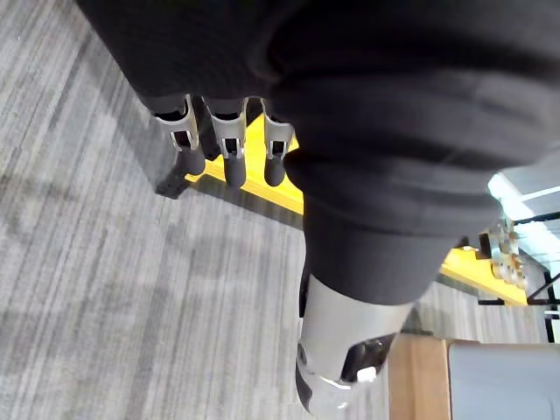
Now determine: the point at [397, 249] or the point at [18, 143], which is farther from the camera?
The more distant is the point at [18, 143].
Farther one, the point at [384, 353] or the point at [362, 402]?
the point at [362, 402]
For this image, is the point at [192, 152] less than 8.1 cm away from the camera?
no
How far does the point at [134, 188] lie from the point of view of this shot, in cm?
I'd estimate 57.7 cm.
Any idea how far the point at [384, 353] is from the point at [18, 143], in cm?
Straight line: 68.5 cm.
